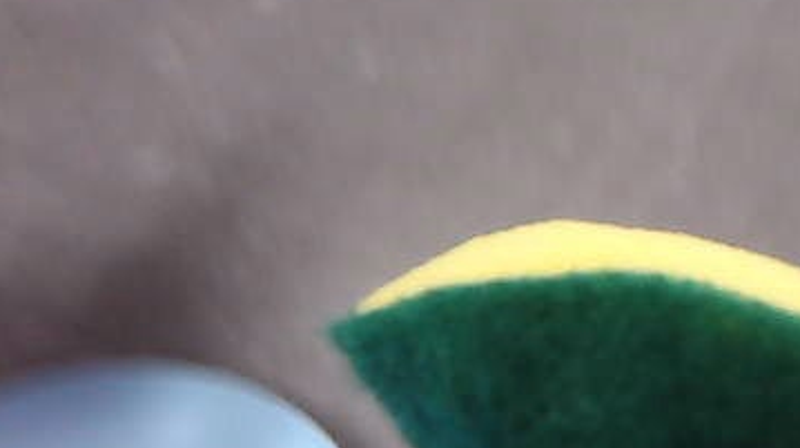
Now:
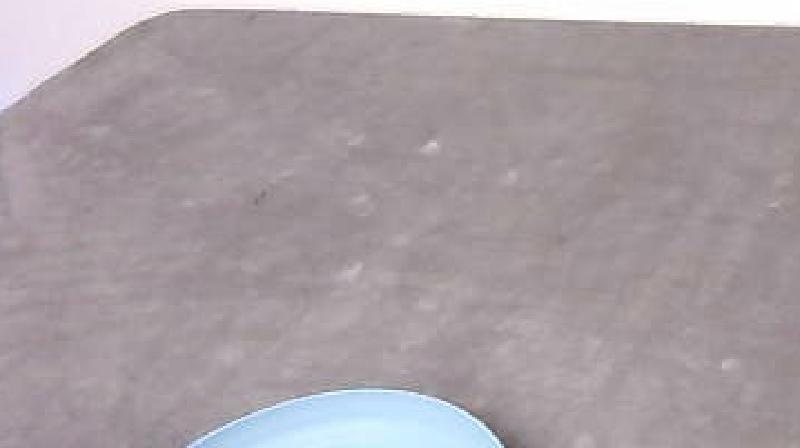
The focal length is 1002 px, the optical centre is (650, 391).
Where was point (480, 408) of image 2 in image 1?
[316, 396]
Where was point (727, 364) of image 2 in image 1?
hidden
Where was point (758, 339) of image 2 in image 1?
hidden
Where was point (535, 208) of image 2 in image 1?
[386, 110]
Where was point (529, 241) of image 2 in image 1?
[378, 160]
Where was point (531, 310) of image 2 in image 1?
[380, 264]
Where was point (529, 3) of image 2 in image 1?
out of view
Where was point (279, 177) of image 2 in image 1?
out of view
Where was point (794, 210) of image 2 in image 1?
[686, 186]
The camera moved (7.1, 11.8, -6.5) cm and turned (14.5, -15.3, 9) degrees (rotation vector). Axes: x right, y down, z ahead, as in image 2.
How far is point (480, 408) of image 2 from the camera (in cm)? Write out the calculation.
In image 1: (316, 396)
Lens distortion: small
With the camera's turn undone = (316, 396) rotated by (-14.5, 15.3, -9) degrees = (613, 681)
Shift in y = 681 - 408 = 273 px
Pixels from centre = 681 - 391 = 290 px
Depth = (focal length * move down - pixels from centre * move ahead) / shift = (1002 * 11.8 - 290 * (-6.5)) / 273 = (11823.6 - (-1885)) / 273 = 13708.6 / 273 = 50.2 cm
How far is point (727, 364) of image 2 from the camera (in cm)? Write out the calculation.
In image 1: hidden, so can't triangulate
Estimated depth ~ 50.3 cm
